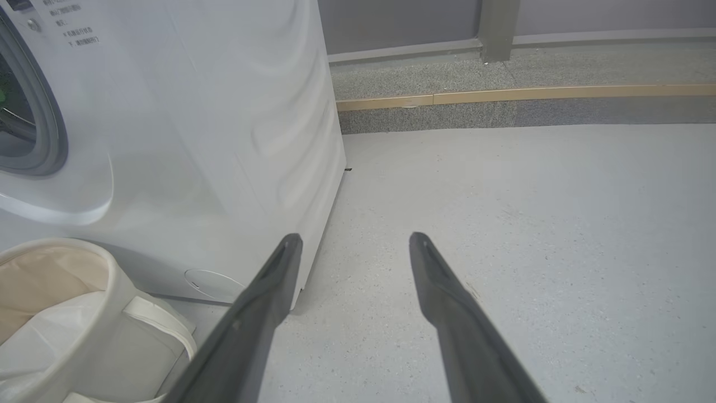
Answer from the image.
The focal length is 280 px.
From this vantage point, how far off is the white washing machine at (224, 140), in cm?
Estimated at 28.8 cm.
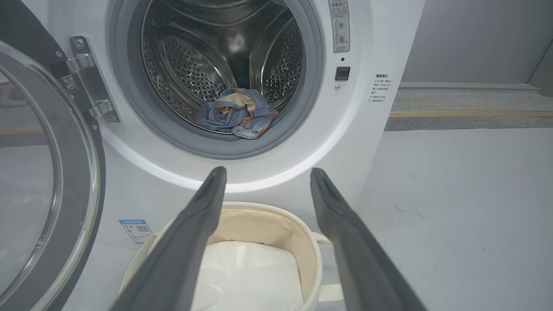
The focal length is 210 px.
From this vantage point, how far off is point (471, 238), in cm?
Estimated at 62.1 cm.
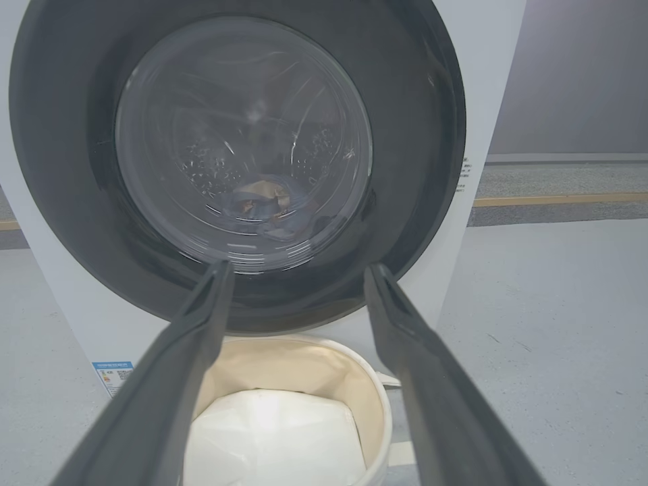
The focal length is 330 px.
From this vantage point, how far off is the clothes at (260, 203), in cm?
Estimated at 44.5 cm.
